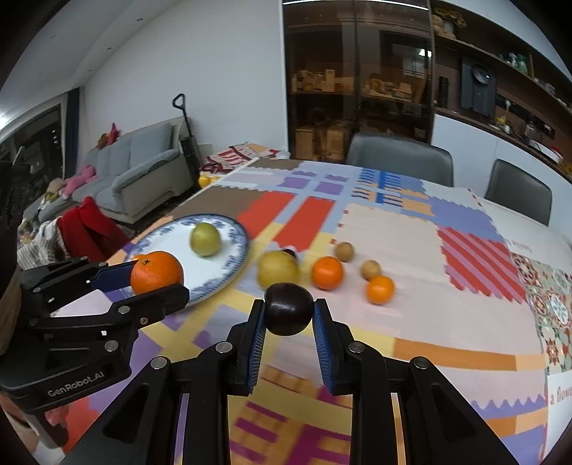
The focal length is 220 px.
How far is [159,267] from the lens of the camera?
0.412ft

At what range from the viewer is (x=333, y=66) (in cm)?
96.9

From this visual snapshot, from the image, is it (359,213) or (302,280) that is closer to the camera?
(302,280)

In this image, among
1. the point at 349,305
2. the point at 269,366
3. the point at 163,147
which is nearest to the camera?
the point at 269,366

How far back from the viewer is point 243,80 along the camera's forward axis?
1323mm

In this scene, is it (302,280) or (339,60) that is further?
(339,60)

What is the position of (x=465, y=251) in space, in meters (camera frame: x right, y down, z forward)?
(0.311, 0.008, 0.299)

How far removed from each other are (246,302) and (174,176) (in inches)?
78.92

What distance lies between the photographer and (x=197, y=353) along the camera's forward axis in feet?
0.638

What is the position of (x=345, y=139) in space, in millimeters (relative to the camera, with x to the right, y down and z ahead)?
(337, -651, 1199)

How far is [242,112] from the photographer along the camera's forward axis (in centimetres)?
150.7

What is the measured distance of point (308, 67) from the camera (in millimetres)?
1031

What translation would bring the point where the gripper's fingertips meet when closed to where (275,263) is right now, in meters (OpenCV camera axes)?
(-0.017, -0.019, 0.107)

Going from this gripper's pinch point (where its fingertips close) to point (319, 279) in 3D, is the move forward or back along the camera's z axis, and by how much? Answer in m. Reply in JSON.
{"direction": "forward", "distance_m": 0.115}

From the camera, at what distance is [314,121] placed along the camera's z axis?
123.0 centimetres

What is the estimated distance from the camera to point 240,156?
4.712ft

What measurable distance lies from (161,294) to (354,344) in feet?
0.367

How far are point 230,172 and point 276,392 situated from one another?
0.583 metres

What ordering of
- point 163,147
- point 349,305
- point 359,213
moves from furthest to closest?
point 163,147, point 359,213, point 349,305

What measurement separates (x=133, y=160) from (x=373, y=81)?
2479 millimetres

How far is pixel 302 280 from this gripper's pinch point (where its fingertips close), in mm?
144

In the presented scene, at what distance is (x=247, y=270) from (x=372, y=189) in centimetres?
36.1

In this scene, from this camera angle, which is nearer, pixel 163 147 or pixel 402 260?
pixel 402 260

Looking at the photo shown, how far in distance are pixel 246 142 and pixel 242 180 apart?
133.1 cm

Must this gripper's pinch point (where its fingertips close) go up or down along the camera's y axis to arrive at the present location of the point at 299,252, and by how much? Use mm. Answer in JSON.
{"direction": "up", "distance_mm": 28}

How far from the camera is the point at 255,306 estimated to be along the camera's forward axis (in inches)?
4.37

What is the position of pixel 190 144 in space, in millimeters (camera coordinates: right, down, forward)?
(-857, -883, 1628)
